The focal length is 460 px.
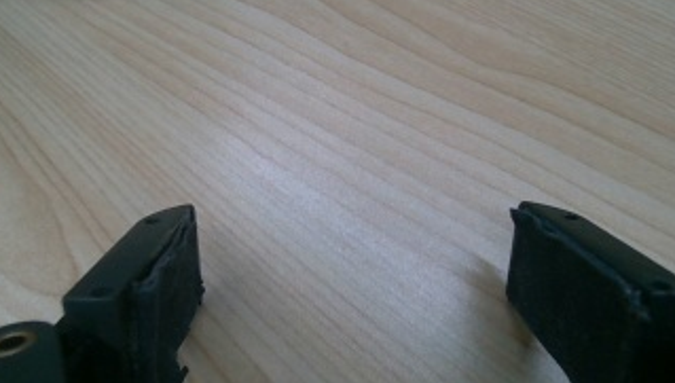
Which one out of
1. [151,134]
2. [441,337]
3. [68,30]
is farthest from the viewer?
[68,30]

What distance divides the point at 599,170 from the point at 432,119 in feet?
0.150

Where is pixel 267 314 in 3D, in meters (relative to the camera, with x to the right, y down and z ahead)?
(-0.016, 0.027, 0.102)

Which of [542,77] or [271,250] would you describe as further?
[542,77]

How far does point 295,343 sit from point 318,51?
0.294 ft

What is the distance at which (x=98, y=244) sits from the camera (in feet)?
0.355

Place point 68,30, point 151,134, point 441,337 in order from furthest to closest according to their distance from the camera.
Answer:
point 68,30
point 151,134
point 441,337

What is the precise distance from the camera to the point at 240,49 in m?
0.144

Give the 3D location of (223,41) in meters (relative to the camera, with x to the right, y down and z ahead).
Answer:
(-0.037, -0.048, 0.146)

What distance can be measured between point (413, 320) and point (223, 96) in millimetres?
82

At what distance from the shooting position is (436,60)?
0.473 feet

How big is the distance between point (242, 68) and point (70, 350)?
0.328 ft

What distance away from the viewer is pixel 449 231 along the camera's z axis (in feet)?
0.374

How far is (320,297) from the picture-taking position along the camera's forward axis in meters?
0.104

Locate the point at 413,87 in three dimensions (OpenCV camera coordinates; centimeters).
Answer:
(2.2, -3.1, 13.8)

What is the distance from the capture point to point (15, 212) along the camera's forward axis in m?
0.112

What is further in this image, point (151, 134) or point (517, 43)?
point (517, 43)

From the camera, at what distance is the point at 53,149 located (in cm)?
12.2

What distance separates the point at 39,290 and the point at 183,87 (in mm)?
67

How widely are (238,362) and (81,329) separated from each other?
43 millimetres

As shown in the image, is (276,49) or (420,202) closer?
(420,202)

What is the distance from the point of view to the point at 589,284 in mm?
69

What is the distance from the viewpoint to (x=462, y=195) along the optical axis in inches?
4.69
